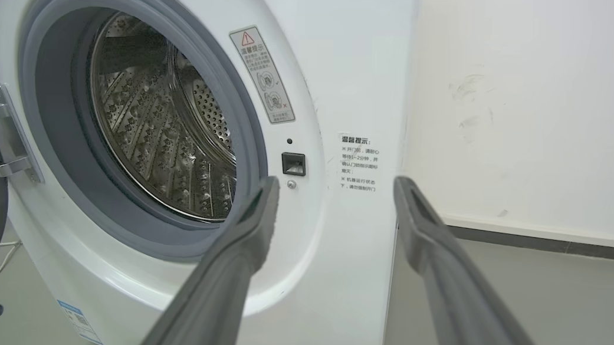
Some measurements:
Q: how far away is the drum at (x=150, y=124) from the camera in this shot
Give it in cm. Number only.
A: 69.1
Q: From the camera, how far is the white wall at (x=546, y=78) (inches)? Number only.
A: 25.0
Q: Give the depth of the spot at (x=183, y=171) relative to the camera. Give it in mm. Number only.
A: 713
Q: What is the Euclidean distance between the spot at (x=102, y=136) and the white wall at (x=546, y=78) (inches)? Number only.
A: 36.4
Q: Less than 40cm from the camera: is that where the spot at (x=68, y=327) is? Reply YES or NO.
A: NO
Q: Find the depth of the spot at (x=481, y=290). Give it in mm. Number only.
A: 65
